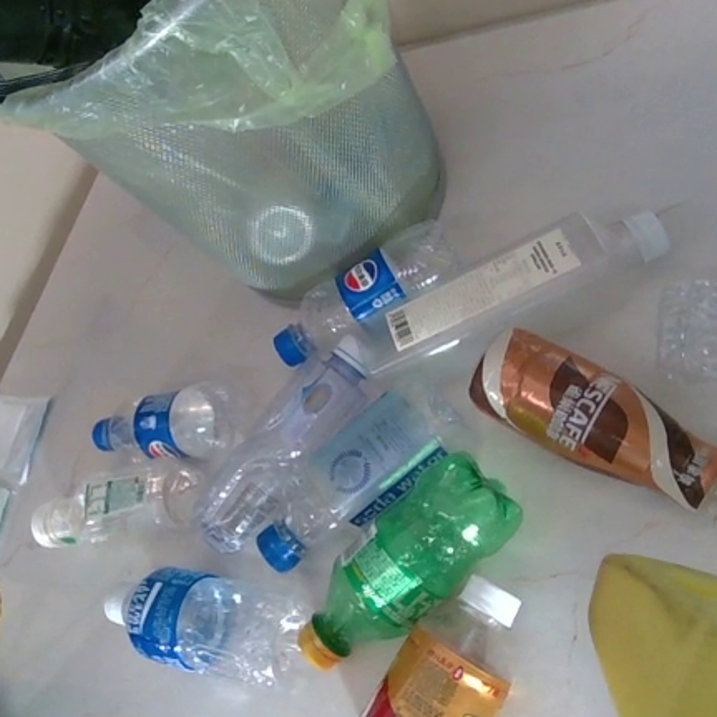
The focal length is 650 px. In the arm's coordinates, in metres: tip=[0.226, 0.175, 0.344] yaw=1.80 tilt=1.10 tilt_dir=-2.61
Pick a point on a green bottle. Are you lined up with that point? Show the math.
Green bottle: at (415, 558)
Going straight down, the gripper lands at: (609, 703)
Gap right in the image ≈ -0.079 m
Gap up in the image ≈ 0.073 m
Image right, in the arm's axes = (cos(yaw), sin(yaw)) = (cos(1.80), sin(1.80)) = (-0.227, 0.974)
Image up, in the arm's axes = (-sin(yaw), cos(yaw)) = (-0.974, -0.227)
Move = gap right * image right + gap up * image up = -0.079 * (-0.227, 0.974) + 0.073 * (-0.974, -0.227) = (-0.053, -0.094) m
New position = tip + move = (0.226, 0.175) + (-0.053, -0.094) = (0.173, 0.081) m
Length of the move = sqrt((-0.053)^2 + (-0.094)^2) = 0.108 m
Lined up (within 0.02 m)? 0.108 >= 0.02, so no
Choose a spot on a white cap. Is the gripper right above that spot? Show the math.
White cap: at (644, 226)
Going straight down, the gripper lands at: (609, 703)
Gap right in the image ≈ 0.086 m
Gap up in the image ≈ 0.257 m
Image right, in the arm's axes = (cos(yaw), sin(yaw)) = (cos(1.80), sin(1.80)) = (-0.227, 0.974)
Image up, in the arm's axes = (-sin(yaw), cos(yaw)) = (-0.974, -0.227)
Move = gap right * image right + gap up * image up = 0.086 * (-0.227, 0.974) + 0.257 * (-0.974, -0.227) = (-0.270, 0.025) m
New position = tip + move = (0.226, 0.175) + (-0.270, 0.025) = (-0.044, 0.200) m
Length of the move = sqrt((-0.270)^2 + 0.025^2) = 0.271 m
Lined up (within 0.02 m)? 0.271 >= 0.02, so no
